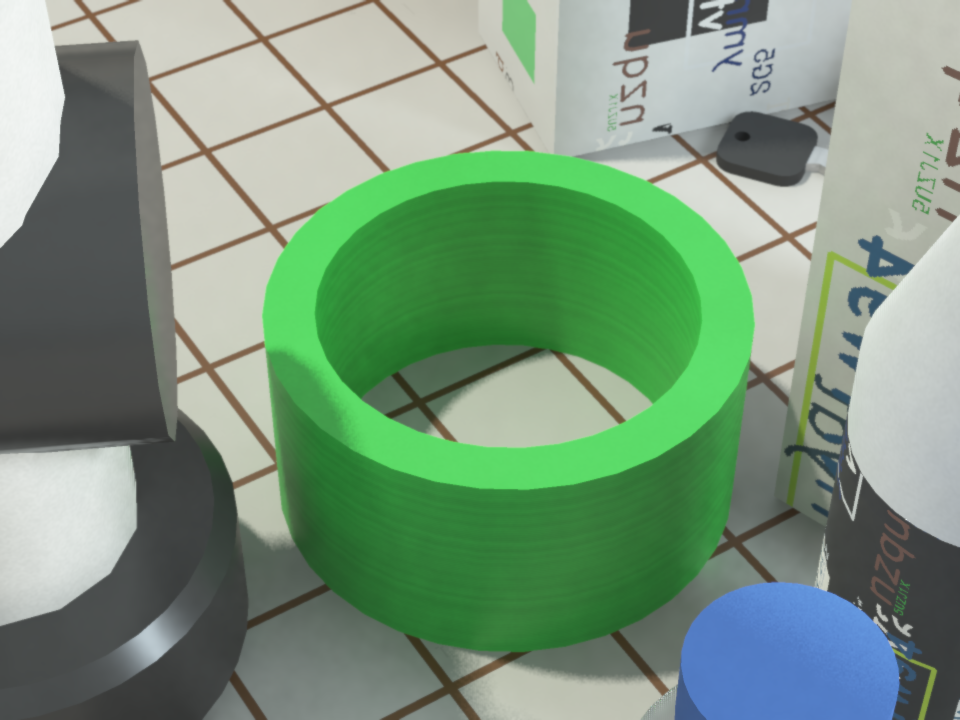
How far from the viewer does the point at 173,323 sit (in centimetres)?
36.0

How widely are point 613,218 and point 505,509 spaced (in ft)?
0.270

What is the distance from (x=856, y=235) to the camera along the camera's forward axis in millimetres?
367

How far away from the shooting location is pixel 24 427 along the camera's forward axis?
316 mm

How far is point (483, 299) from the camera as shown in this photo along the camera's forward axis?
17.66 inches

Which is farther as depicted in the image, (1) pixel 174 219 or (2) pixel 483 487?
(1) pixel 174 219

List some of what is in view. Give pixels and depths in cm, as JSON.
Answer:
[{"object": "key", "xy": [770, 149], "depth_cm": 50.3}]

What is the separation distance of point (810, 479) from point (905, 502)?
0.363 feet

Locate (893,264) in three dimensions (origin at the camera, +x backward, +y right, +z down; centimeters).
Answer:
(-36.5, 7.4, -1.7)

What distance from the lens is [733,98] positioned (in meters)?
0.510

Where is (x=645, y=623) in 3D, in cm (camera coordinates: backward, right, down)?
(-40.3, 3.3, 5.2)

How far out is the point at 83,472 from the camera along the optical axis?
0.346m

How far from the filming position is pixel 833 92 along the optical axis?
52.1 cm

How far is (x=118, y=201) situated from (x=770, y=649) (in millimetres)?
115

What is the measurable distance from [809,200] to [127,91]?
22.9 centimetres

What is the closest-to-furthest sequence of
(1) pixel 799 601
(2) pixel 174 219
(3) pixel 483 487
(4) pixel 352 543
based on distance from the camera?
(1) pixel 799 601 < (3) pixel 483 487 < (4) pixel 352 543 < (2) pixel 174 219

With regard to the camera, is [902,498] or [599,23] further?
[599,23]

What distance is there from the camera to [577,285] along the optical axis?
441 mm
